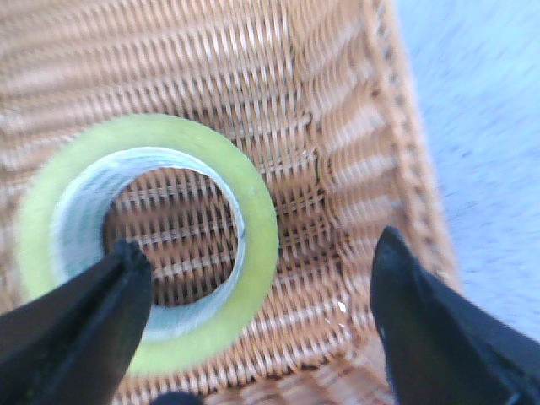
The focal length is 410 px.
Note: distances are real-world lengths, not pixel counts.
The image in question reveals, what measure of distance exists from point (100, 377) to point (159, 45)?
0.662 feet

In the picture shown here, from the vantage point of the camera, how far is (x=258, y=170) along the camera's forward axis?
0.786 feet

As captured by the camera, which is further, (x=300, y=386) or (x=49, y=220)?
(x=300, y=386)

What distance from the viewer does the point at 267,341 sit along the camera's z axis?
9.14 inches

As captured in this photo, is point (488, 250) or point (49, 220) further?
point (488, 250)

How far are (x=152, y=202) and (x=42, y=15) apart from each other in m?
0.129

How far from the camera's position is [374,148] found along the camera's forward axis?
19.8cm

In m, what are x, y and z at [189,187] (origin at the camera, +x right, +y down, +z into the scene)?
(-0.047, 0.002, 0.238)

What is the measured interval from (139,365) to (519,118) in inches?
10.02

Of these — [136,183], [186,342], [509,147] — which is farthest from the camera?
[509,147]

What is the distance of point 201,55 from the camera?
0.244m

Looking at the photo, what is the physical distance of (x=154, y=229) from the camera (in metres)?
0.235

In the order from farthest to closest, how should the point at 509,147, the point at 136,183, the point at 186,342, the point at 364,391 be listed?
the point at 509,147
the point at 136,183
the point at 364,391
the point at 186,342

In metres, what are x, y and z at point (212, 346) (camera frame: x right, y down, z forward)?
(-0.025, 0.071, 0.181)

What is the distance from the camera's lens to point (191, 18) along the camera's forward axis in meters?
0.246

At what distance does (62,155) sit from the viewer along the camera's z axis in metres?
0.184

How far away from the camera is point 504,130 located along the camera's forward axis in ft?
0.847

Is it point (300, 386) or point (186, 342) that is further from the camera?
point (300, 386)

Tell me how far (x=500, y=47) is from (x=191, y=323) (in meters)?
0.245

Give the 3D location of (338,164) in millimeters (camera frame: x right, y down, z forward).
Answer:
(37, -10, 222)

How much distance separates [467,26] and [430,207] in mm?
144

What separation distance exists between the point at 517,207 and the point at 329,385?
15.4 cm

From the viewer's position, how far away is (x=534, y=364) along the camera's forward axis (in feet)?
0.211
